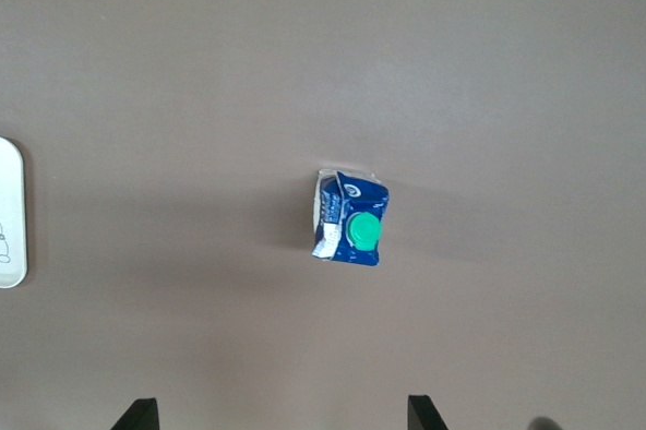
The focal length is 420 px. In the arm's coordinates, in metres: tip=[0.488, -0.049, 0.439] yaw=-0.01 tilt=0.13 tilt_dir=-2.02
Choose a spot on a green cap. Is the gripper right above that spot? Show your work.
Green cap: pixel (363, 225)
Spot straight below the gripper: (311, 251)
Gap right in the picture ≈ 0.049 m
Gap up in the picture ≈ 0.026 m
Picture right, in the arm's axes = (cos(yaw), sin(yaw)) = (cos(-0.01), sin(-0.01)) = (1.000, -0.010)
Picture up, in the arm's axes = (-sin(yaw), cos(yaw)) = (0.010, 1.000)
Move = gap right × picture right + gap up × picture up = 0.049 × (1.000, -0.010) + 0.026 × (0.010, 1.000) = (0.049, 0.026) m
New position = tip + move = (0.488, -0.049) + (0.049, 0.026) = (0.537, -0.023) m
Distance to move = √(0.049² + 0.026²) = 0.055 m
Lined up (within 0.02 m)? 0.055 ≥ 0.02, so no
